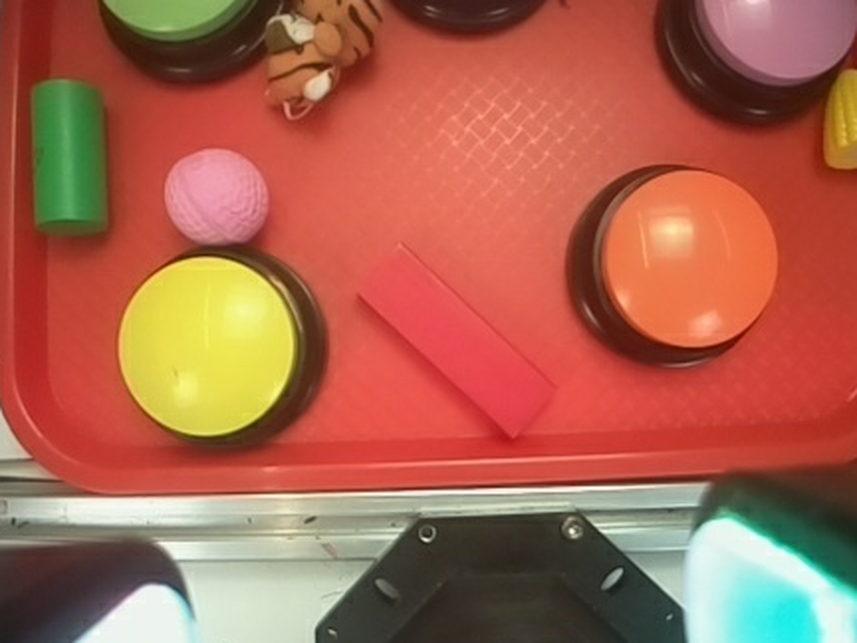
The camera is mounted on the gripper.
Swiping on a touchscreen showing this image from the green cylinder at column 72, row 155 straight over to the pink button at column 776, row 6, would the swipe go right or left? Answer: Right.
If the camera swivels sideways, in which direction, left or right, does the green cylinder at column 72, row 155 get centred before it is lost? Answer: Left.
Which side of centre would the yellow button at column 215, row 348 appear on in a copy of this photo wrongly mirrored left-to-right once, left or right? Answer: Right.
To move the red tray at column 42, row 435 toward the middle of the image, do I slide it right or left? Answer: Right.
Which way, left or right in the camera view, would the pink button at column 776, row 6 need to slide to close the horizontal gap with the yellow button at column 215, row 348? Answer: Left.
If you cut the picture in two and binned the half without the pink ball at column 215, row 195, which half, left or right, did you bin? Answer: Right.
